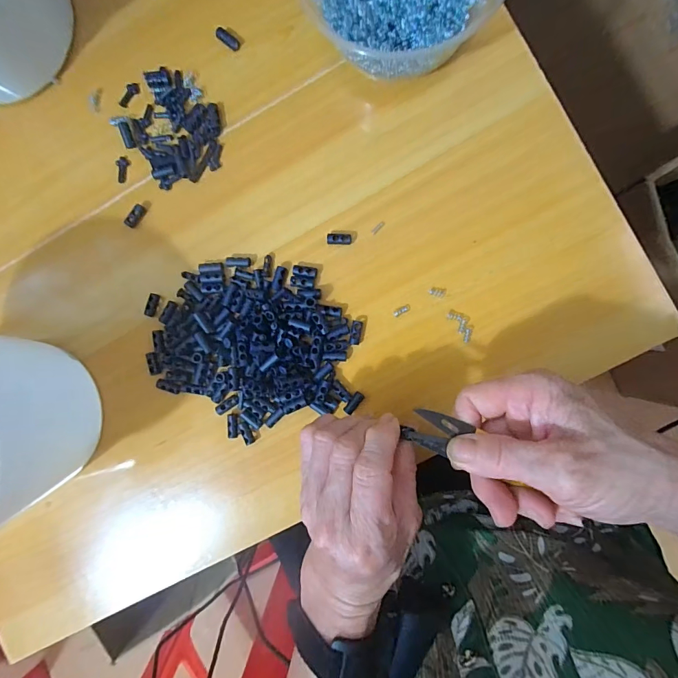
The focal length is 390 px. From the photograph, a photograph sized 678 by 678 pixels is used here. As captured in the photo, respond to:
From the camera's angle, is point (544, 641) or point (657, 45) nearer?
point (544, 641)

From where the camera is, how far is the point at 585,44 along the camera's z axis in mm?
836

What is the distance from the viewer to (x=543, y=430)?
0.676 feet

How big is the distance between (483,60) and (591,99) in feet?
2.694

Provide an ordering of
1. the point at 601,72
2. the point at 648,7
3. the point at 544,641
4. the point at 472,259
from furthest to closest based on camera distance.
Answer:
the point at 601,72 > the point at 648,7 > the point at 472,259 > the point at 544,641

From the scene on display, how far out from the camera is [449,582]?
30.2 centimetres

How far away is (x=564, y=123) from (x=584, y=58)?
2.690 feet

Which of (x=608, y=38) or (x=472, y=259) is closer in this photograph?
(x=472, y=259)

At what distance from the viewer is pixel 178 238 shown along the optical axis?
310mm

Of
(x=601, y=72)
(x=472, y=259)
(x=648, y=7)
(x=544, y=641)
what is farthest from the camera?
(x=601, y=72)

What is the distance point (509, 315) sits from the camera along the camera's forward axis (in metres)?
0.287

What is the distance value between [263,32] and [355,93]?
89 millimetres

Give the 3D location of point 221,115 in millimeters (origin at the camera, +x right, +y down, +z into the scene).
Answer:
(-93, -175, 305)

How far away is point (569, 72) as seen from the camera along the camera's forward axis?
0.879 meters

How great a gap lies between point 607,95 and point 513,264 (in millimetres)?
873

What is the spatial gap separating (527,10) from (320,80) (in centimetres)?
86.9

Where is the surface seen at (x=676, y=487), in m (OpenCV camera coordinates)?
(0.153, 0.067, 0.177)

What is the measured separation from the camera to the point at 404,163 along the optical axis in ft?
0.955

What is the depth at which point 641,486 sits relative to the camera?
17.6cm

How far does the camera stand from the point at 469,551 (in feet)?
1.016

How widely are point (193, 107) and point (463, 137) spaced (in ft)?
0.686

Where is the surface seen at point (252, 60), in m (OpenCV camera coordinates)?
(-0.068, -0.218, 0.304)

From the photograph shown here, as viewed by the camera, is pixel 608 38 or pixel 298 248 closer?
pixel 298 248
